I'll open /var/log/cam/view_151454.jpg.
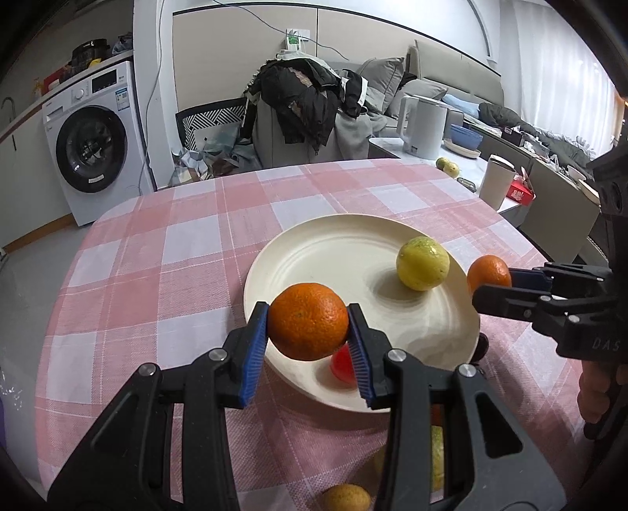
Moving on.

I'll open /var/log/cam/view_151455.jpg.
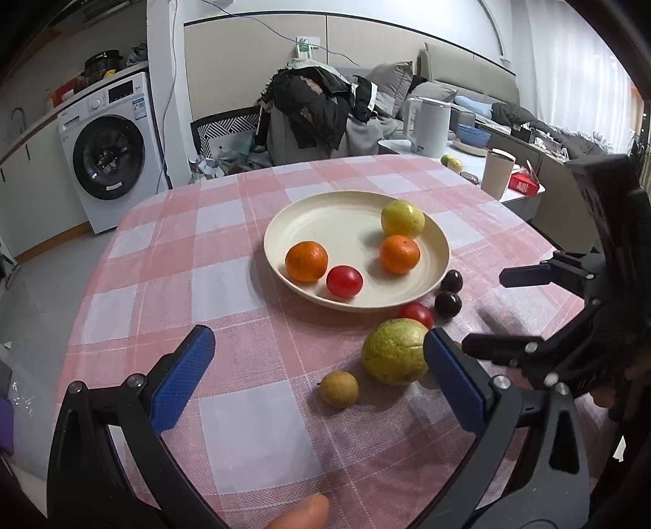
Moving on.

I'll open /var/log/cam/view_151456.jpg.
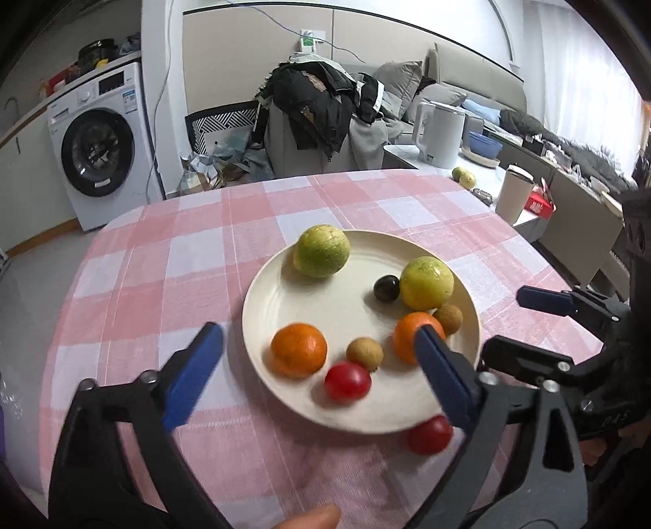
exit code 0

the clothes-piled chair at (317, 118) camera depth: 101.5 cm
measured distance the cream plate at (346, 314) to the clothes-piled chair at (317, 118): 103.1 cm
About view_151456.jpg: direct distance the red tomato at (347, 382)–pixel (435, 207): 35.8 cm
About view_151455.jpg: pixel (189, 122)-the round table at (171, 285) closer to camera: the round table at (171, 285)
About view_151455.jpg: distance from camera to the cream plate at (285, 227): 33.7 cm
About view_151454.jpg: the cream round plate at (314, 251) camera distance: 27.6 cm
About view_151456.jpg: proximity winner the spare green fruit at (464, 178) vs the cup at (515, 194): the cup
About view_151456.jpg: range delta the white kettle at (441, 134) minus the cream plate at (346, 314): 54.1 cm
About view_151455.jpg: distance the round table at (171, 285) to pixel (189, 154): 149.5 cm
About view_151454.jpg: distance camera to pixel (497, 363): 16.9 cm
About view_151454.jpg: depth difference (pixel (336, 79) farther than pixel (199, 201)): 72.0 cm
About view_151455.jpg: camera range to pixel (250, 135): 181.6 cm
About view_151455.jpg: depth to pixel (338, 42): 146.7 cm
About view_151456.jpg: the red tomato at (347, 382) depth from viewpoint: 16.6 cm
